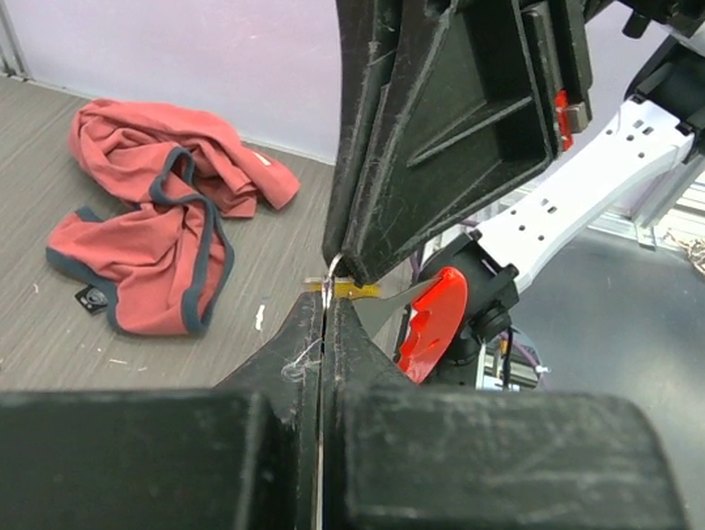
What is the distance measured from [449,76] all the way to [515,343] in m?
0.474

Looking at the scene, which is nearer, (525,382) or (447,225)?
(447,225)

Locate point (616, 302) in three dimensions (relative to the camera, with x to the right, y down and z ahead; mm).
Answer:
(326, 46, 646)

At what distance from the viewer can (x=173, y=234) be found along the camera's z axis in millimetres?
567

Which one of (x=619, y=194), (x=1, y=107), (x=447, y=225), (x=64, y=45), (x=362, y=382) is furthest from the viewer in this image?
(x=64, y=45)

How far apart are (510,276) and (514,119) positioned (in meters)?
0.293

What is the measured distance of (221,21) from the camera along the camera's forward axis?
67.7 centimetres

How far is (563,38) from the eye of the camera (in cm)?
16.0

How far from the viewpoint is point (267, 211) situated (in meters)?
0.661

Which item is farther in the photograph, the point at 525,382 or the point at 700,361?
the point at 700,361

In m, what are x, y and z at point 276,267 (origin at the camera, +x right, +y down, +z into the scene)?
(-0.090, 0.003, 0.607)

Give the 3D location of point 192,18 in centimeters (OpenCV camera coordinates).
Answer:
(-22.1, -34.0, 68.4)

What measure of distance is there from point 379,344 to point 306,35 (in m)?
0.414

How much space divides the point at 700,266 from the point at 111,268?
743mm

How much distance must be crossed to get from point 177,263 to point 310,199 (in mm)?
207

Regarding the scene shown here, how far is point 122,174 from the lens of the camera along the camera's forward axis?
585mm

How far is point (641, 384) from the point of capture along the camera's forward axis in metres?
0.577

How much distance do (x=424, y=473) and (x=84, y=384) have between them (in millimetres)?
533

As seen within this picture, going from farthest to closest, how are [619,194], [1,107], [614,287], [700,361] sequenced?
[1,107], [614,287], [700,361], [619,194]

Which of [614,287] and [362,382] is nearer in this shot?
[362,382]

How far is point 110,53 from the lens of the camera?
75.6cm

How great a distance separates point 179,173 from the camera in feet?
1.976

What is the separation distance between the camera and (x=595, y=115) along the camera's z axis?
665mm
